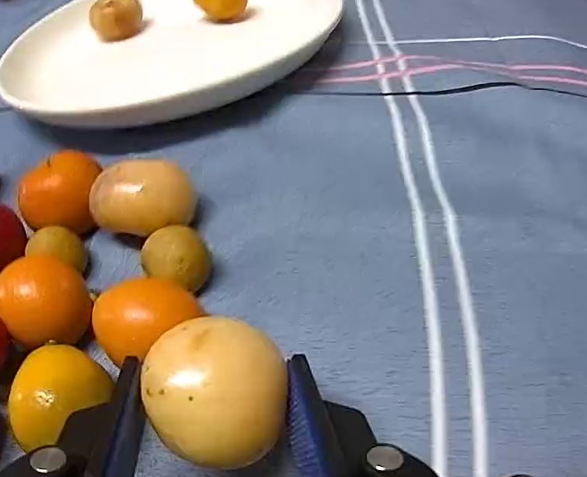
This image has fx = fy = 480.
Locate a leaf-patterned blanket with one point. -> not in this picture
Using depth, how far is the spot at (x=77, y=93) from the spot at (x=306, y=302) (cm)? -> 23.3 cm
